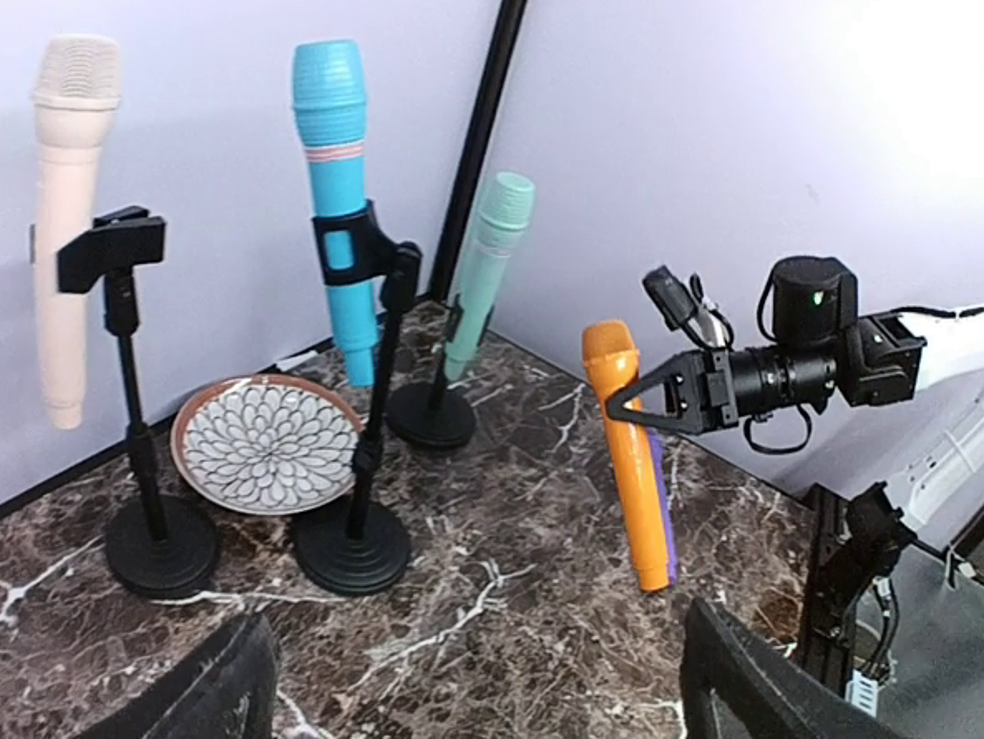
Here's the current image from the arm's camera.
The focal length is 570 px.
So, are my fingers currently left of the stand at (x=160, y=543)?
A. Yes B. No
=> B
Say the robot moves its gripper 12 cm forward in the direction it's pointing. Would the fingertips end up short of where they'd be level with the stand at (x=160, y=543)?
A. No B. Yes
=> B
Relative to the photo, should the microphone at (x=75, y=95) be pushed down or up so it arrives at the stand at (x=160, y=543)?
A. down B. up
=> A
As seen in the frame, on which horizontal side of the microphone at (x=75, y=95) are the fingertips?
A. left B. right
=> B
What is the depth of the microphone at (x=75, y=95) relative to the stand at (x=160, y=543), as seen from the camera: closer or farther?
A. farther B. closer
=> B
